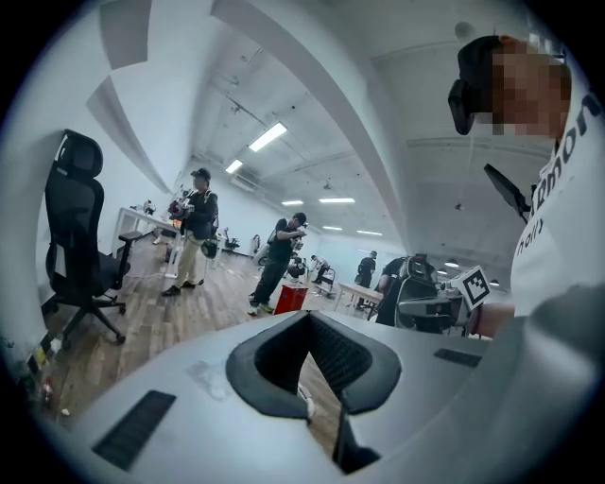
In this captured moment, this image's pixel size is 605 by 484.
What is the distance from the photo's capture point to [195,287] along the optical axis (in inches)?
69.13

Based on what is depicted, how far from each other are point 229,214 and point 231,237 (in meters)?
1.024

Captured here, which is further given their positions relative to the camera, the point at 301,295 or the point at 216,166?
the point at 216,166

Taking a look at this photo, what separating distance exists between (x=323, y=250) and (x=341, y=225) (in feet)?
4.492

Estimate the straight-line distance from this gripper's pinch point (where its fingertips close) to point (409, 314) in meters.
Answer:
0.259

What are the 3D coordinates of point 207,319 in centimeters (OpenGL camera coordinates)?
(-104.5, -83.9, -123.2)

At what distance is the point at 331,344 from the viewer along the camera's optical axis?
0.257 ft

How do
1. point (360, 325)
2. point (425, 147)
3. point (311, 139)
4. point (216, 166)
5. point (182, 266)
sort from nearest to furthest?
point (360, 325) → point (182, 266) → point (425, 147) → point (311, 139) → point (216, 166)

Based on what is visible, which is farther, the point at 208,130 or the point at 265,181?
the point at 265,181

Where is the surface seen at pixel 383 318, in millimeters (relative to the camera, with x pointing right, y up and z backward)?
(715, -708, -1129)

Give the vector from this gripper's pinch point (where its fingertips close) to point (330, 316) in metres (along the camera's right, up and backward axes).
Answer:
(0.010, -0.002, 0.012)

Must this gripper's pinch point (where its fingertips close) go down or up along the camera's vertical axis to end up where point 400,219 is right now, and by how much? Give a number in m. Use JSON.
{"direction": "up", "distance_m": 0.474}

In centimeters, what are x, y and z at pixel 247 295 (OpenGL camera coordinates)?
(-102.8, -95.2, -232.3)

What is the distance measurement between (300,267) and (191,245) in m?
3.662

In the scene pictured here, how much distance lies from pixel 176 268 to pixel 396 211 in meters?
4.022

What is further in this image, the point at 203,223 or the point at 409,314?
the point at 203,223

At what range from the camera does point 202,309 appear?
1.365 meters

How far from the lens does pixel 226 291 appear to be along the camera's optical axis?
212.6 cm

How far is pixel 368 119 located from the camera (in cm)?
106.5

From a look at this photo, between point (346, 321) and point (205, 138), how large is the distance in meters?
5.011

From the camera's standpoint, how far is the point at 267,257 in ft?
6.787

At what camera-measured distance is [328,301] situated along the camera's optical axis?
3630mm

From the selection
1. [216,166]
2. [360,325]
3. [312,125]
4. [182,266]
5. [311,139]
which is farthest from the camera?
[216,166]

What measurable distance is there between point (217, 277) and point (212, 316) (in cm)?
144.0

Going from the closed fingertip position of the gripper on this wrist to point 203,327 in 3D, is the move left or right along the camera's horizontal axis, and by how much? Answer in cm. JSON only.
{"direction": "left", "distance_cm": 100.2}

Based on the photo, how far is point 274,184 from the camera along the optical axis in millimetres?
5854

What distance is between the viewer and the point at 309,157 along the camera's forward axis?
3.493 meters
